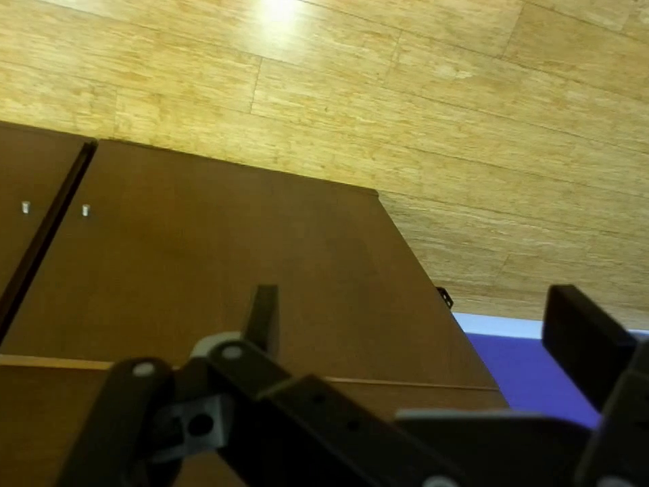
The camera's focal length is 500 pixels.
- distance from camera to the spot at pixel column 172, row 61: 112.8 cm
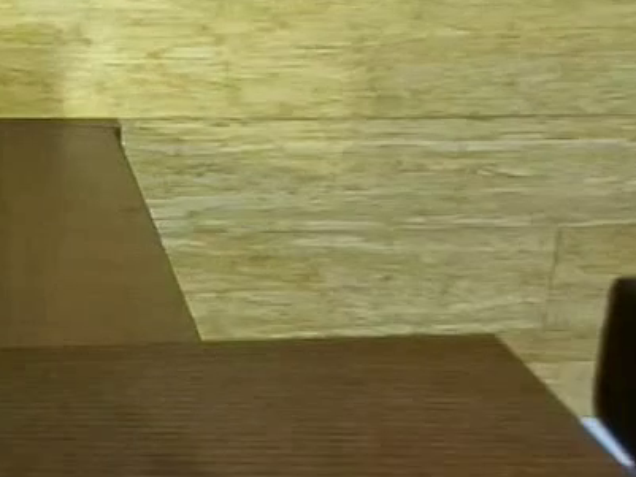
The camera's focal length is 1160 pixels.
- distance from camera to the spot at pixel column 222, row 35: 130.1 cm
